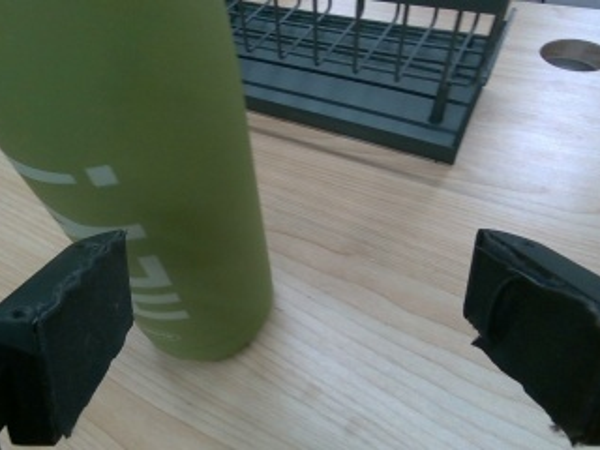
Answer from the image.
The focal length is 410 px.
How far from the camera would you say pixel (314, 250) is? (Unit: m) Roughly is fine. Roughly 0.23 metres.
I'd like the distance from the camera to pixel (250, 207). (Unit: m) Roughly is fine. Its depth is about 0.14 metres.
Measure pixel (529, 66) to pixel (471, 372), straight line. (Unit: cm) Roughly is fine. Roughly 26 centimetres.
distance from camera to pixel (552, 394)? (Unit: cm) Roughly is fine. 7 centimetres or so.
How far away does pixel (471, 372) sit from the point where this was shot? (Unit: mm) The camera is 190 millimetres from pixel (471, 372).
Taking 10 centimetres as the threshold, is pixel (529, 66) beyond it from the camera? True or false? True.
